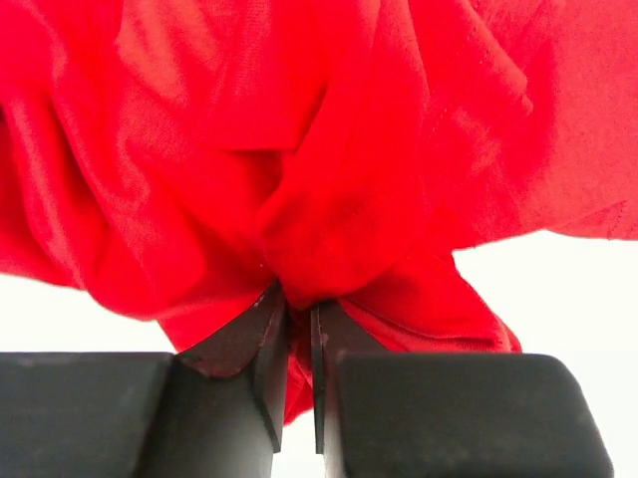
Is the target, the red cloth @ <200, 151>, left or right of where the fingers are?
From what I can see, left.
